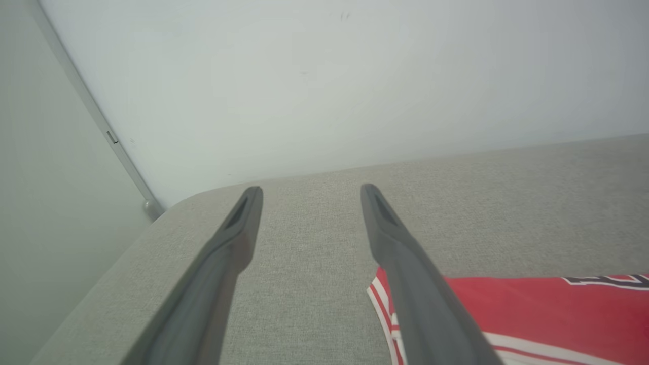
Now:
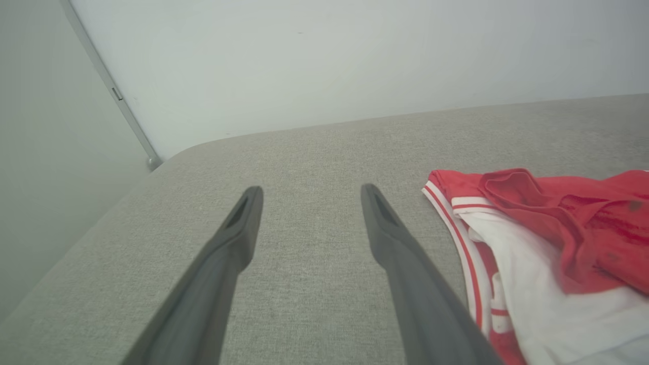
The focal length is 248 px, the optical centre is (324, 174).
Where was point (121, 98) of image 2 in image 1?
[117, 142]
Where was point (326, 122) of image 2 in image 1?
[333, 162]
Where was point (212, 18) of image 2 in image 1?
[211, 61]
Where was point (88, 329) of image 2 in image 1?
out of view
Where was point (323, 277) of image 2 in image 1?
out of view
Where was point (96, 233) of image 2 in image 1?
[78, 325]
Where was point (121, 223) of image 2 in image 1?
[106, 313]
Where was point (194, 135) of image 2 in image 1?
[194, 177]
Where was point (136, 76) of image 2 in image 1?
[132, 120]
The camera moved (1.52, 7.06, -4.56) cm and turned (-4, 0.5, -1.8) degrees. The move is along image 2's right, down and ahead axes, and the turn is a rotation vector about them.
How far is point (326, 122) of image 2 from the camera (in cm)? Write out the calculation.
Same point in image 1: (333, 162)
Lens distortion: small
Without the rotation = (333, 162) rotated by (4, -0.5, 1.8) degrees = (332, 145)
Parallax in y = 145 − 122 = 23 px
Pixels from centre = 145 − 174 = -29 px
Depth = (focal length × move down − pixels from centre × move ahead) / parallax = (248 × 7.06 − (-29) × (-4.56)) / 23 = (1750.88 − 132.24) / 23 = 1618.64 / 23 = 70.4 cm
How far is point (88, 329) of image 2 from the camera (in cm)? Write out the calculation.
Same point in image 1: out of view, so can't triangulate
Estimated depth ≈ 20.5 cm
